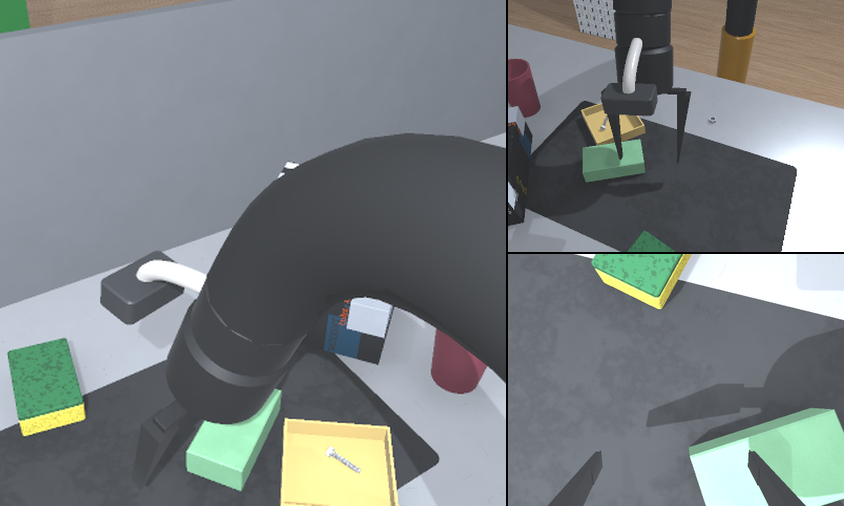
**Question:** Depth of the block at (790,452) from the viewer (centimeters)?
**Answer:** 14.7 cm

**Question:** Depth reading at the sponge at (645,263) (centimeters)?
**Answer:** 16.4 cm

**Question:** Checking: how far is the block at (790,452) from the sponge at (645,263) (centimeters)?
**Answer:** 16.4 cm

**Question:** the camera and the surface at (647,388) less than 30 cm apart?
**Answer:** yep

**Question:** Which is more close to camera, the surface at (598,324) or the surface at (780,460)?
**Answer:** the surface at (780,460)

**Question:** Let me check the distance from the surface at (780,460) to the surface at (655,349). [centimeters]
**Answer:** 12.0 cm

**Question:** If you stretched a string from the surface at (557,305) straight to the surface at (688,388), how long would it be (centimeters)?
**Answer:** 13.6 cm

